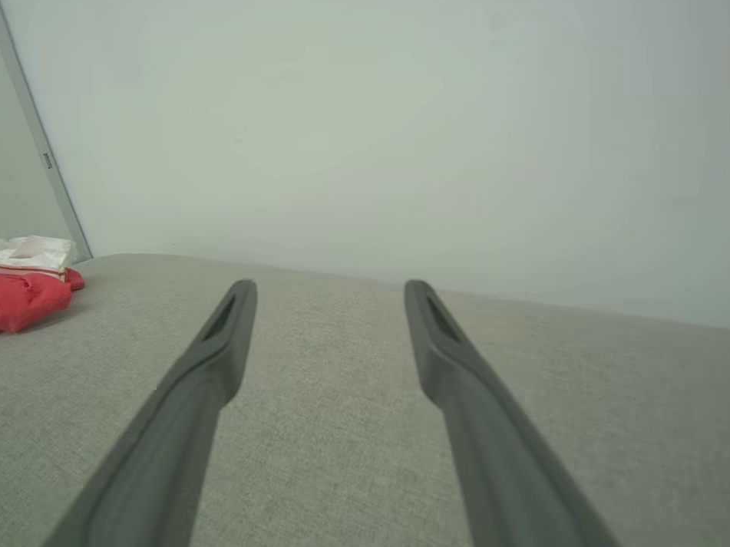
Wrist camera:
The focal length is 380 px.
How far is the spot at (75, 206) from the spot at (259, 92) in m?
0.685 m.
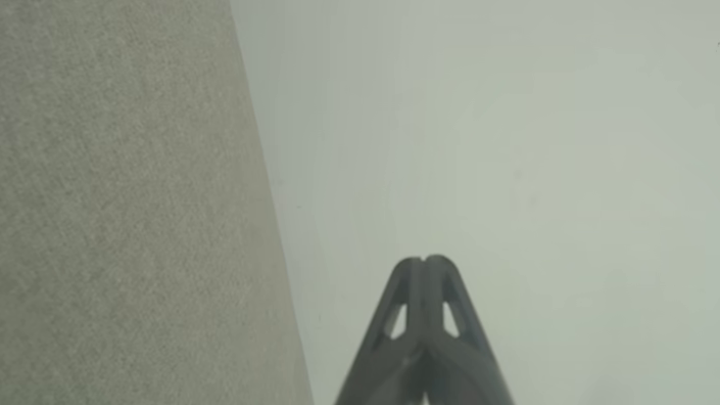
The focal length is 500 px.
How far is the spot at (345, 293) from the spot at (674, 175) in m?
0.506 m.
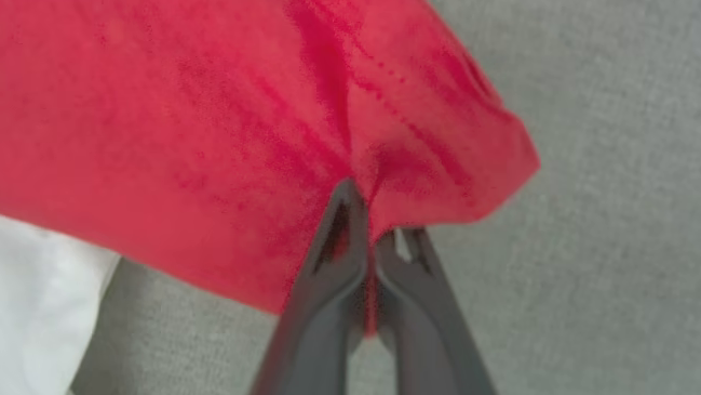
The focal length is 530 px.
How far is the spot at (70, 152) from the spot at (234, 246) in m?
0.057 m.
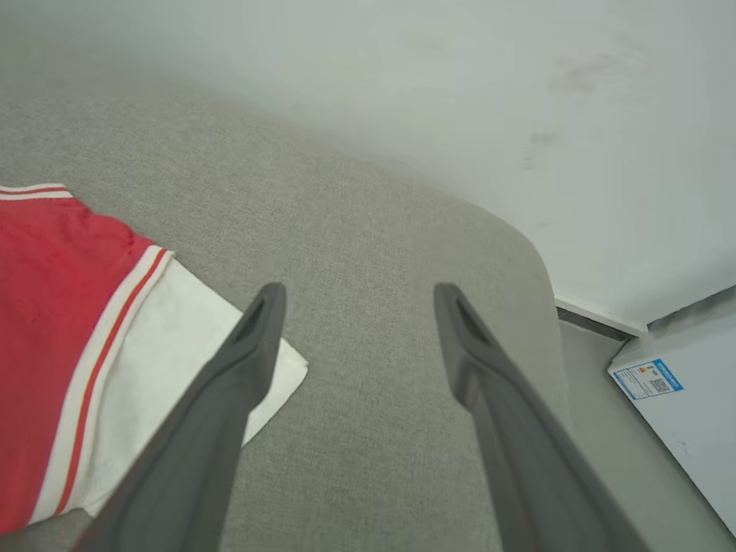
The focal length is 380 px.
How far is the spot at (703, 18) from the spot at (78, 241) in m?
0.643 m.
